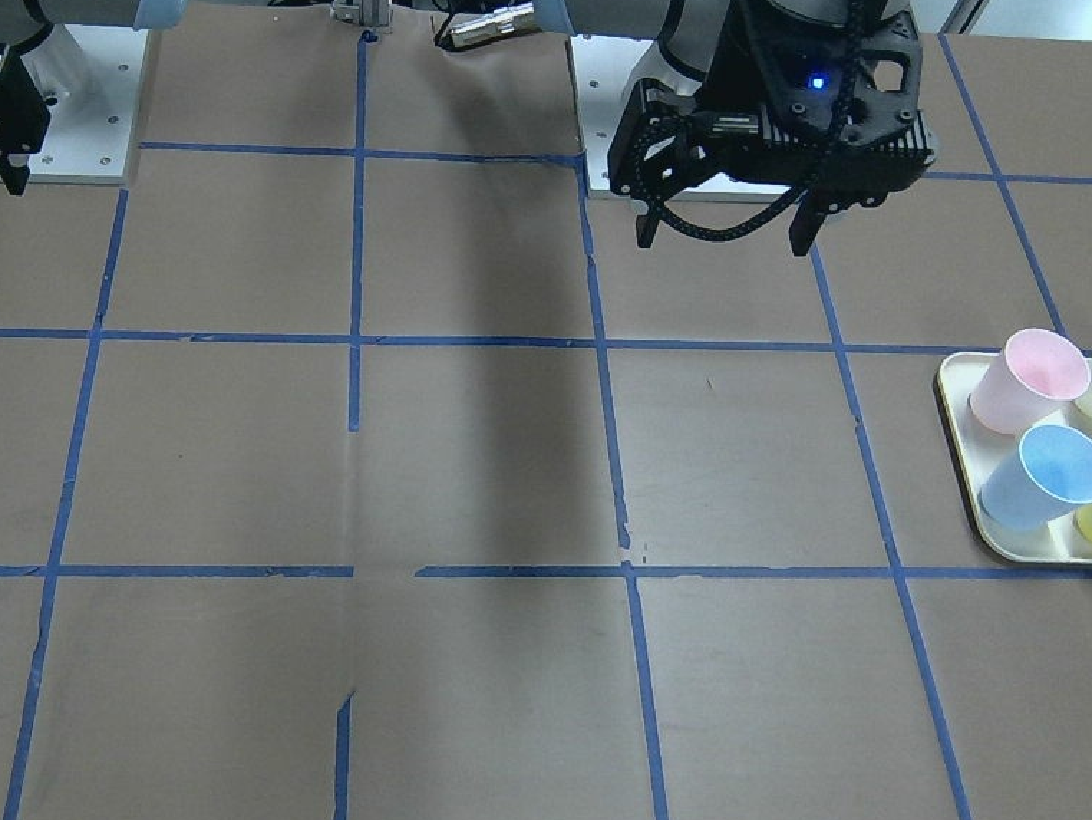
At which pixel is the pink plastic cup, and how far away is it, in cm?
(1036, 368), 93.6 cm
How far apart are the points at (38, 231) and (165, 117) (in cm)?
19.7
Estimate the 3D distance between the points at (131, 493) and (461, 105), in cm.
57.5
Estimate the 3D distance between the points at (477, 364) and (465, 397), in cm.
3.9
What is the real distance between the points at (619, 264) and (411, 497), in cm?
34.4
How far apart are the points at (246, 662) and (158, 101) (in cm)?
65.1
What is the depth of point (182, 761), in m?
0.770
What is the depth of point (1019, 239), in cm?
108.4
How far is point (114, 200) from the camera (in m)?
1.042
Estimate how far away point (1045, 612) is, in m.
0.865
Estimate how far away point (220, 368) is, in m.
0.947
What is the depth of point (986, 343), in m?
0.989
